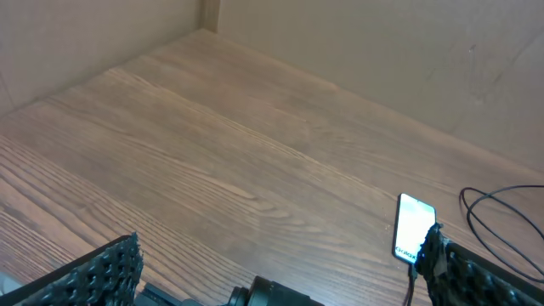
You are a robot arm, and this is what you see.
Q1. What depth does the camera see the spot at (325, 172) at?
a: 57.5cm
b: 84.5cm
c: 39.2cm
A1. a

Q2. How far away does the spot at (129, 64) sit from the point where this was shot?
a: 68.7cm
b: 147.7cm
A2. a

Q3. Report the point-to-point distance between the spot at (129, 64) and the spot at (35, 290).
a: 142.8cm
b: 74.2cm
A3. b

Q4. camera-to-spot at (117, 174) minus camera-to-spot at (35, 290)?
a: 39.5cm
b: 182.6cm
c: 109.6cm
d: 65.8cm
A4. a

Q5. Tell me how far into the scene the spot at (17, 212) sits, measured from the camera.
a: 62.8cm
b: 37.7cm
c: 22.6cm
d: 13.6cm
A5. b

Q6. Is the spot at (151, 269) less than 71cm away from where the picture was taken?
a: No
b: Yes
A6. b

